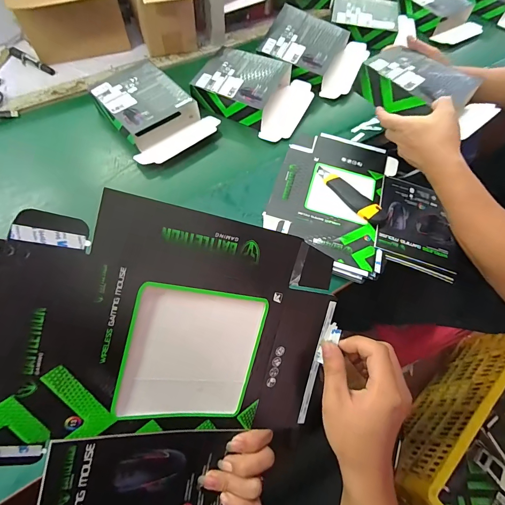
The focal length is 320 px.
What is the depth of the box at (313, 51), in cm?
80.1
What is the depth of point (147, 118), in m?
0.662
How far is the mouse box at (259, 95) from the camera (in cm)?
73.1
